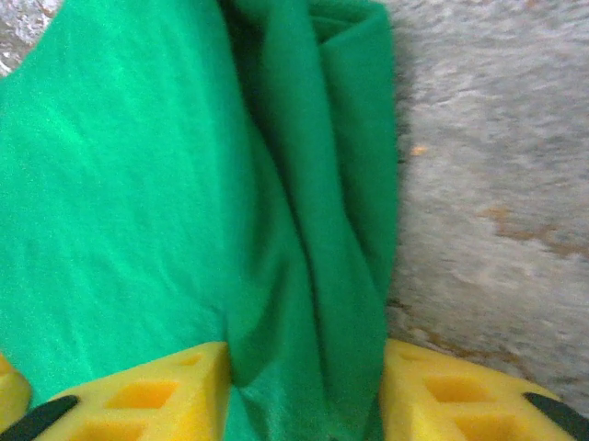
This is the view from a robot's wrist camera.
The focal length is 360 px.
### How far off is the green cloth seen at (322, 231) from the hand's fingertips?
1.5 in

